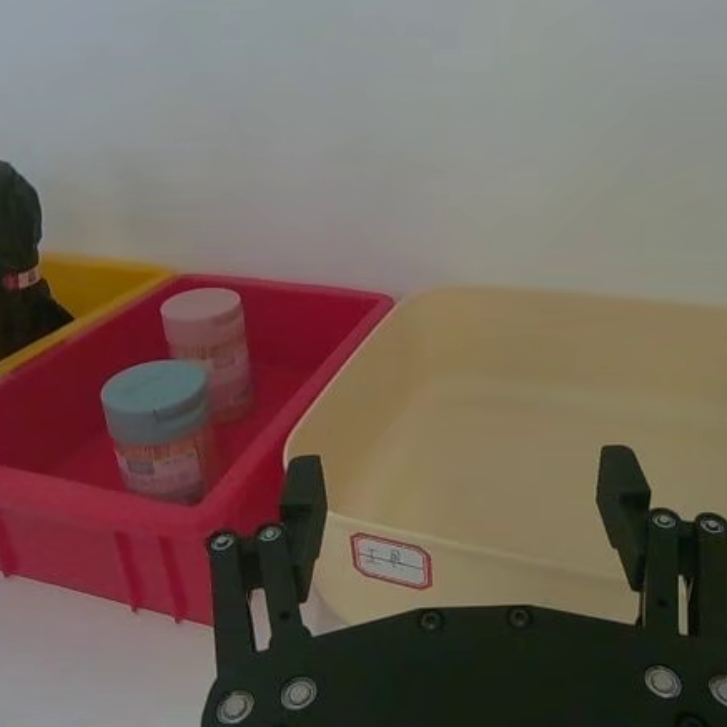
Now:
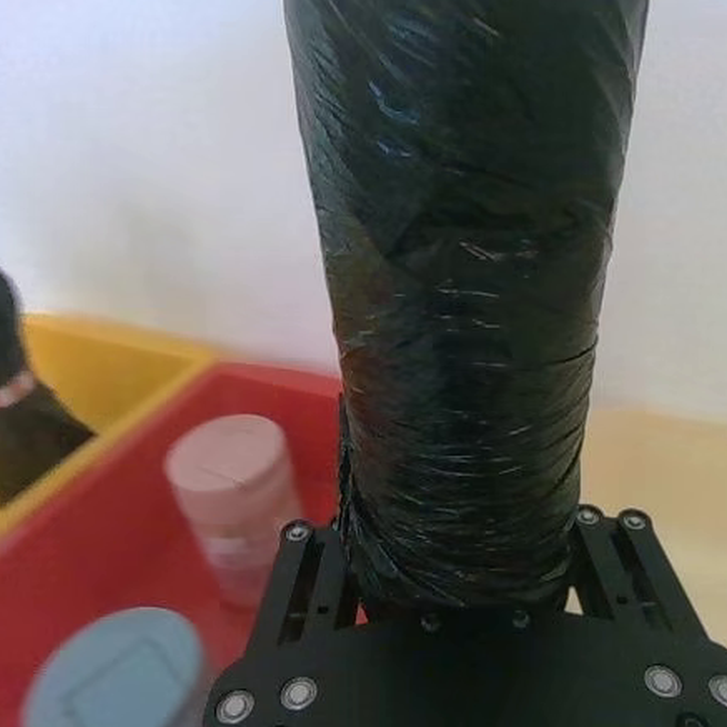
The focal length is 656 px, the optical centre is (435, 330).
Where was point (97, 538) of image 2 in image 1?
[101, 371]
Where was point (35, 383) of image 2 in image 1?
[41, 277]
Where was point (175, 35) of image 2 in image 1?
[170, 34]
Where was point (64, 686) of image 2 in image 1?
[125, 388]
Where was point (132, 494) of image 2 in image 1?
[124, 347]
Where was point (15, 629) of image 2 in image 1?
[48, 420]
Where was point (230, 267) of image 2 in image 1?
[192, 204]
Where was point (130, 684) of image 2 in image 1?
[167, 386]
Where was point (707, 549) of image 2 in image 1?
[521, 383]
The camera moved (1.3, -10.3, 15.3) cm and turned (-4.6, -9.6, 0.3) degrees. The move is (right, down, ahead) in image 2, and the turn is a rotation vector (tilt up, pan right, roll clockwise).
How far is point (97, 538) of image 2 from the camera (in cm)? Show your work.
Match in image 1: (101, 371)
Lens distortion: small
With the camera's turn undone = (101, 371) rotated by (4.6, 9.6, -0.3) degrees = (230, 319)
Disparity in y = 319 − 538 = -219 px
Pixels from centre = 319 − 330 = -11 px
Depth = (focal length × move down − pixels from centre × move ahead) ÷ disparity = (656 × (-10.3) − (-11) × 15.3) ÷ (-219) = (-6756.8 − (-168.3)) ÷ (-219) = -6588.5 ÷ (-219) = 30.1 cm
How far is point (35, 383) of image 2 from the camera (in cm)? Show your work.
Match in image 1: (41, 277)
Lens distortion: small
With the camera's turn undone = (41, 277) rotated by (4.6, 9.6, -0.3) degrees = (175, 231)
Disparity in y = 231 − 383 = -152 px
Pixels from centre = 231 − 330 = -99 px
Depth = (focal length × move down − pixels from centre × move ahead) ÷ disparity = (656 × (-10.3) − (-99) × 15.3) ÷ (-152) = (-6756.8 − (-1514.7)) ÷ (-152) = -5242.1 ÷ (-152) = 34.5 cm
